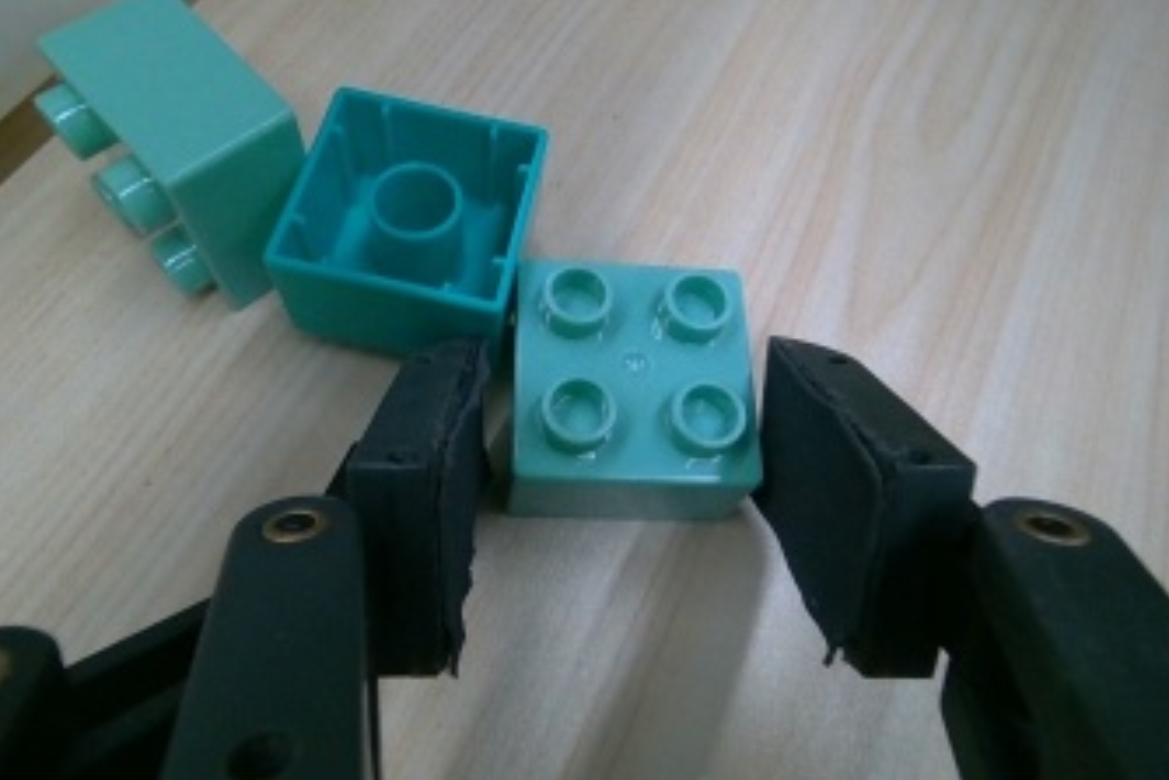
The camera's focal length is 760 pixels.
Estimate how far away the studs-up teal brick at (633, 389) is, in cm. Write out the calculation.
True span: about 3.0 cm
Edges: (514, 387), (755, 393)
Span in pixels = sqrt((755 - 514)^2 + (393 - 387)^2) = 241 px
Depth = focal length * true span / span in pixels = 760 * 3.0 / 241 = 9.5 cm
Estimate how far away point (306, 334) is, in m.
0.118
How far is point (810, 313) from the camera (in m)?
0.129
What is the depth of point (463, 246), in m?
0.105
